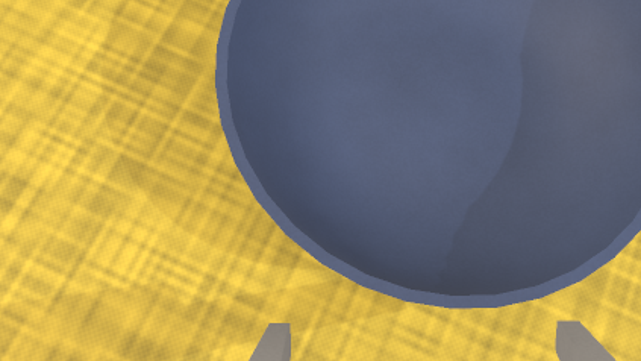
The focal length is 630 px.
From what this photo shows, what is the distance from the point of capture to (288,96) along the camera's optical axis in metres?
0.186

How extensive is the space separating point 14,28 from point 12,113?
0.028 m

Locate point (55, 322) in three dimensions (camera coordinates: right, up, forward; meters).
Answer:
(-0.071, -0.038, 0.178)

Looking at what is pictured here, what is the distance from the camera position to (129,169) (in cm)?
18.9

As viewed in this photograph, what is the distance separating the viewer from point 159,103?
0.640 feet

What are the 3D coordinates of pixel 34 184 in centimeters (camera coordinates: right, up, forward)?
(-8.2, -0.1, 18.8)

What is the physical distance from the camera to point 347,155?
188mm

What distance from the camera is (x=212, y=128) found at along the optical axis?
193mm

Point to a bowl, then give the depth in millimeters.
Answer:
[449,91], 194 millimeters

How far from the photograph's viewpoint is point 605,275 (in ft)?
0.603

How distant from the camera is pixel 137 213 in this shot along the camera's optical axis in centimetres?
18.6

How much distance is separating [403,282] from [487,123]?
0.208 ft

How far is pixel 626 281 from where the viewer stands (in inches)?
7.22
